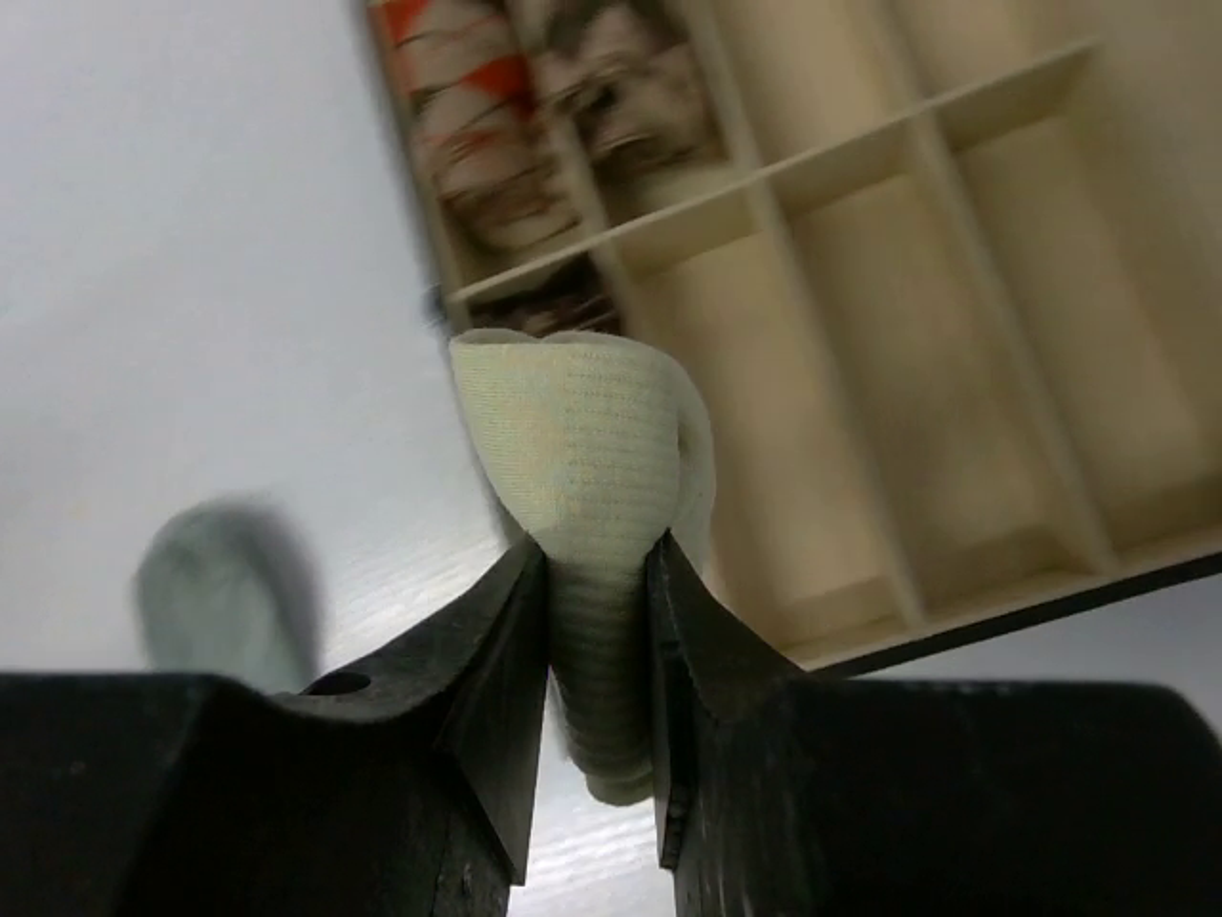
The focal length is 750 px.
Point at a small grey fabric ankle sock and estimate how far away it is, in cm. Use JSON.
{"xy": [222, 591], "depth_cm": 33.2}
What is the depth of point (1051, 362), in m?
0.27
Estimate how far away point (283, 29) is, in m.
0.36
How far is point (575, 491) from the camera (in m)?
0.12
